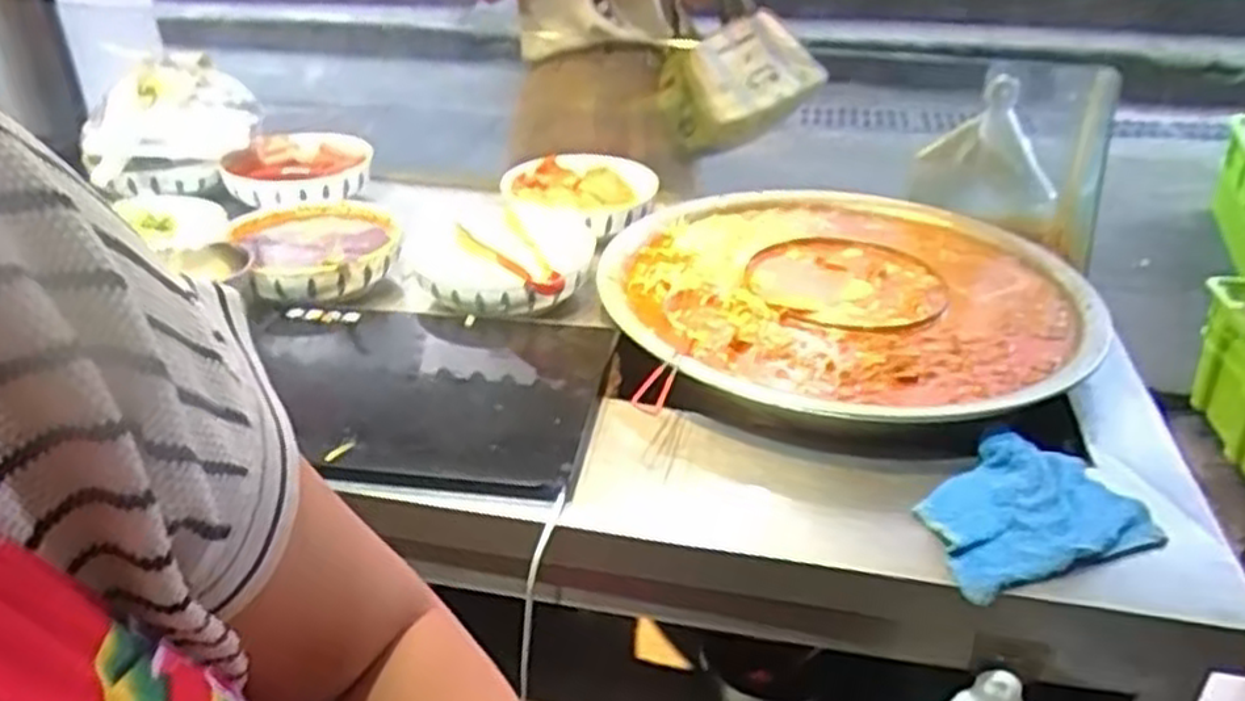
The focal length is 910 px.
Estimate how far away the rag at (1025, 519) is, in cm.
81.7
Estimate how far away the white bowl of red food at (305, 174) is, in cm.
139.5
